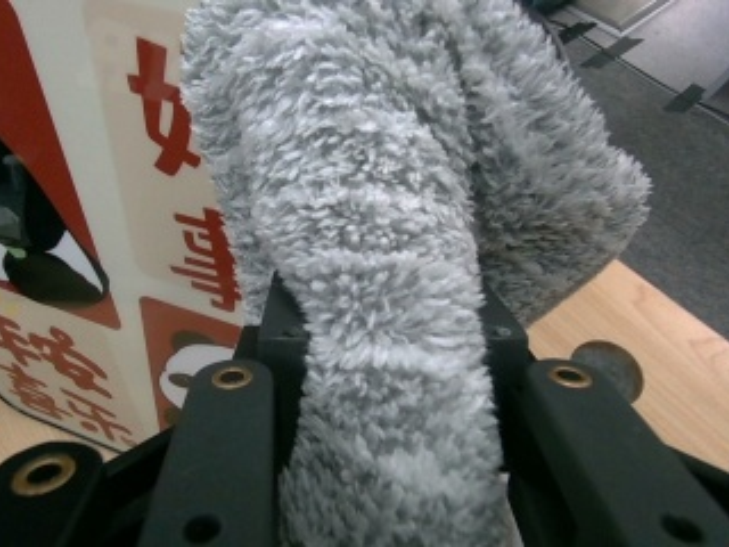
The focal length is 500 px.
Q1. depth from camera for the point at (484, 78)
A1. In camera coordinates, the point at (484, 78) has a depth of 8.4 centimeters.

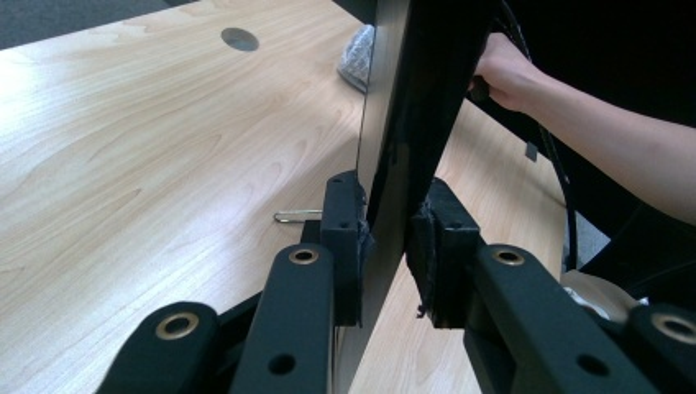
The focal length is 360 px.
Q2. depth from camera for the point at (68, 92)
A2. In camera coordinates, the point at (68, 92) has a depth of 32.2 centimeters.

